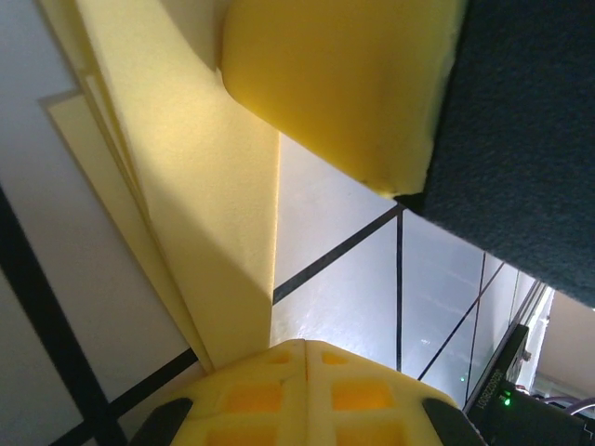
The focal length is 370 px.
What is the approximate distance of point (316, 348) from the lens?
0.085 m

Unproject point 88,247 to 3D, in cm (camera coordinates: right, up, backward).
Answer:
(-3.1, -0.3, -5.5)

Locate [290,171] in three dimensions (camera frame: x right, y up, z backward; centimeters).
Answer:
(-0.1, 1.2, -8.2)

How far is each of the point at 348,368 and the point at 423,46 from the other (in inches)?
2.37

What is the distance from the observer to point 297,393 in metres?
0.066

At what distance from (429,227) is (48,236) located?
0.129 metres

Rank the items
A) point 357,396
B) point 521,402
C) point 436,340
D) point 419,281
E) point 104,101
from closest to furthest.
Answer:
point 104,101 < point 357,396 < point 419,281 < point 436,340 < point 521,402

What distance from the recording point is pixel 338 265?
105 mm

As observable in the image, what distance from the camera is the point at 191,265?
0.068m

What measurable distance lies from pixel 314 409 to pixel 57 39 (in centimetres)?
6.6

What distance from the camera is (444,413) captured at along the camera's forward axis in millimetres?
60

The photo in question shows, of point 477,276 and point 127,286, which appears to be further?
point 477,276

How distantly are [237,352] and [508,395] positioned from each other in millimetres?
313

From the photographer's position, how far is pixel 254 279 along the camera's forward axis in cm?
8.1

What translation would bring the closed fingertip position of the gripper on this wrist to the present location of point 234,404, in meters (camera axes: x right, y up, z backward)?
(-0.014, -0.002, 0.021)

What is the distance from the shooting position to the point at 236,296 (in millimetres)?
78

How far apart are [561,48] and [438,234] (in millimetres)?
124

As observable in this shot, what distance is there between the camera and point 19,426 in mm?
53

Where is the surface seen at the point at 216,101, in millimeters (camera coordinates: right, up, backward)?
(-14, 21, -64)

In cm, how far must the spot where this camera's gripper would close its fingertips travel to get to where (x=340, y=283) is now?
2.5

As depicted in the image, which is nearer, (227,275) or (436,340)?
(227,275)

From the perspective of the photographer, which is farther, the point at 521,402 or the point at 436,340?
the point at 521,402

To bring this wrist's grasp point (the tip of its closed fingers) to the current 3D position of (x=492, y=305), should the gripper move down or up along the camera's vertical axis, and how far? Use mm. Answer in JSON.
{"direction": "down", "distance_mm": 24}

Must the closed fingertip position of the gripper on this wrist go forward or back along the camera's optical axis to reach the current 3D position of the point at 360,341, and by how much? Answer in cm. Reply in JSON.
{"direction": "forward", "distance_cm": 3.2}

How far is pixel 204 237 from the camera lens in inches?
2.70

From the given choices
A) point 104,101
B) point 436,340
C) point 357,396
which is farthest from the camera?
point 436,340
